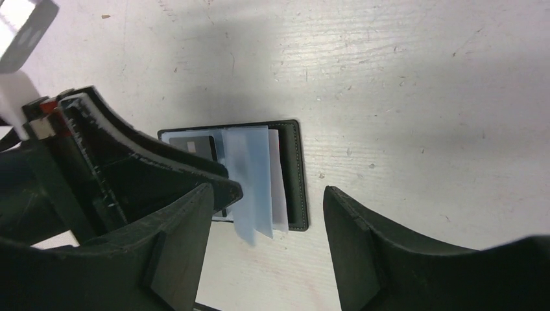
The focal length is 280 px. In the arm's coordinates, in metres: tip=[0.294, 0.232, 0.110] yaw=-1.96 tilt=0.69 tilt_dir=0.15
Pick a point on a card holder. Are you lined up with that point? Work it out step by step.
Card holder: at (287, 126)
Spot straight below the gripper: (316, 143)
Error right in the picture: about -0.025 m
Error up in the picture: about 0.014 m
Picture right, in the arm's axes = (cos(yaw), sin(yaw)) = (cos(-1.96), sin(-1.96)) = (-0.379, -0.925)
Picture up, in the arm's axes = (-sin(yaw), cos(yaw)) = (0.925, -0.379)
Move = error right * picture right + error up * picture up = -0.025 * (-0.379, -0.925) + 0.014 * (0.925, -0.379) = (0.022, 0.018) m
Target = tip + move = (0.294, 0.232) + (0.022, 0.018) = (0.316, 0.250) m
Length of the move = sqrt(0.022^2 + 0.018^2) = 0.028 m
Lined up (within 0.02 m)? 0.028 >= 0.02, so no
